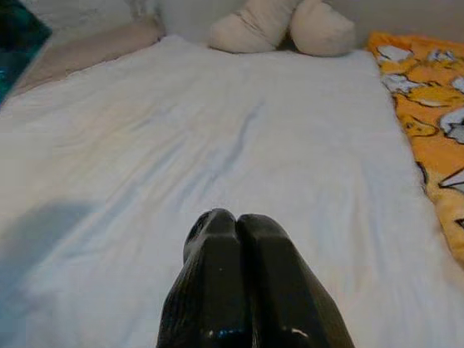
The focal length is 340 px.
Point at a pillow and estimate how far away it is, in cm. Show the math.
Location: (322, 32)
Edges: (290, 28), (354, 28)
Size in pixels = 354 - 290 = 64 px
Physical size ≈ 19.5 cm
Depth = focal length * physical size / size in pixels = 340 * 19.5 / 64 = 103.6 cm
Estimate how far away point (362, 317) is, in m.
0.286
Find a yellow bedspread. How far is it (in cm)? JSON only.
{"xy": [429, 75], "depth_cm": 85.2}
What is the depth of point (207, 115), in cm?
63.1
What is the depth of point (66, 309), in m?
0.299
